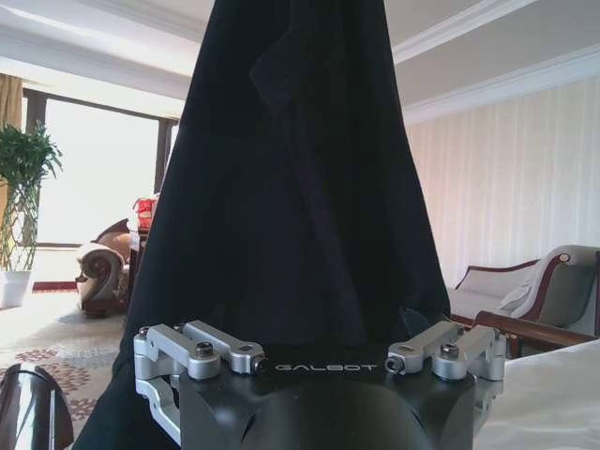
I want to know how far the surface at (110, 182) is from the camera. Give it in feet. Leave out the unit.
14.6
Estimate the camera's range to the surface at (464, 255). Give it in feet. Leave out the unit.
12.3
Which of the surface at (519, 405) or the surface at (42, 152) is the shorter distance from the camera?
surface at (519, 405)
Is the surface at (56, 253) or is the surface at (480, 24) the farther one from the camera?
surface at (56, 253)
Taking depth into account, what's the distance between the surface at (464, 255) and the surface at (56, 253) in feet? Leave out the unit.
14.3
